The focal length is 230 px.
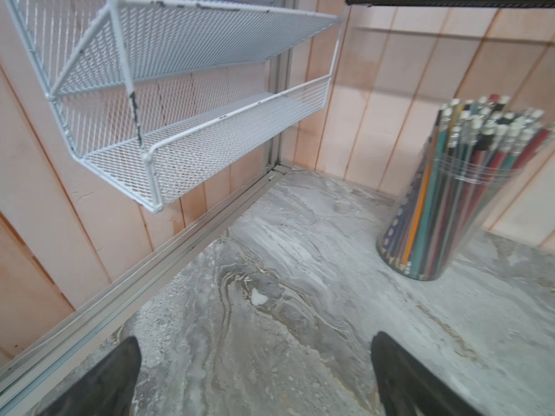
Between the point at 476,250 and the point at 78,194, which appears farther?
the point at 476,250

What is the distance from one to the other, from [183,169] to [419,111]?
40.8cm

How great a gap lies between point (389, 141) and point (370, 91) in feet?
0.297

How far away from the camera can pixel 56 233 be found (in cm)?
23.2

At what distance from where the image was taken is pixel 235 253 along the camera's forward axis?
0.314 meters

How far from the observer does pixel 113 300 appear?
0.277m

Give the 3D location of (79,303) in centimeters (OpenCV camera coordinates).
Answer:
(-25.4, 11.5, 27.4)

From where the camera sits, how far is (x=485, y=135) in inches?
8.45

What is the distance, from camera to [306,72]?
0.461 meters

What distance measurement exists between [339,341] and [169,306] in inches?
7.27

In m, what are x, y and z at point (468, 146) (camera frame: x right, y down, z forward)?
(0.169, -0.051, 0.226)

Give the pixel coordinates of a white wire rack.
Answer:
(199, 144)

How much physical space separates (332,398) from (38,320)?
1.058 feet

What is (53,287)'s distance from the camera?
0.802ft

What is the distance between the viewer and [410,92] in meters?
0.408

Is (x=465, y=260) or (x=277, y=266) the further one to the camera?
(x=465, y=260)

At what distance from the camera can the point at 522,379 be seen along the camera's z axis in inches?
9.40

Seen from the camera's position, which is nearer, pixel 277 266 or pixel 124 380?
pixel 124 380
